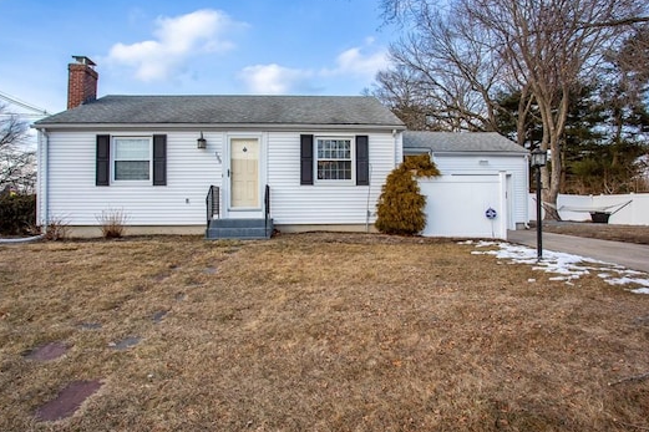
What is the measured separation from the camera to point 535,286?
4.79 m

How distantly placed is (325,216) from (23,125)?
25.8 m

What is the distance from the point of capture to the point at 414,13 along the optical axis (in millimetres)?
5243

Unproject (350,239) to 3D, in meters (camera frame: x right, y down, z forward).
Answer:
(0.61, 0.55, 9.05)

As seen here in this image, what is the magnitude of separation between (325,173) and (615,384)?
28.0 ft

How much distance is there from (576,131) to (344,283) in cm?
2498

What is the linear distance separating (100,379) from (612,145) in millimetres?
27812

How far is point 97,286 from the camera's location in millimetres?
4981

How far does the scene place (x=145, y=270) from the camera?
19.3 ft

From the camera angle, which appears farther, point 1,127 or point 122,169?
point 1,127

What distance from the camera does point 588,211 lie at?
18115 millimetres

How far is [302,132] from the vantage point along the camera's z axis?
10.4 m

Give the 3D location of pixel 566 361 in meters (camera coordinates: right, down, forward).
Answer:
(1.74, 1.05, 2.78)

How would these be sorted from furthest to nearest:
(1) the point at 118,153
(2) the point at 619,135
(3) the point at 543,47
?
(2) the point at 619,135
(1) the point at 118,153
(3) the point at 543,47

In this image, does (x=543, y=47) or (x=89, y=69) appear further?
(x=89, y=69)

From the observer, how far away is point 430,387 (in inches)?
97.2

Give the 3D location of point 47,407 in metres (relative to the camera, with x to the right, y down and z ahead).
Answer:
(-1.64, 1.13, 2.26)

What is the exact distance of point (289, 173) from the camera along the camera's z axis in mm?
10404

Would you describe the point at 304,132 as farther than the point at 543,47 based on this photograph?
Yes

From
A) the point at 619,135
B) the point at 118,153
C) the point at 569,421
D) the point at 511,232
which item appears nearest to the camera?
the point at 569,421

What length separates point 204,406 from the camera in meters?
2.24

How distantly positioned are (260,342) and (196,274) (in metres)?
2.85

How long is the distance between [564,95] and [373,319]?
51.4 ft
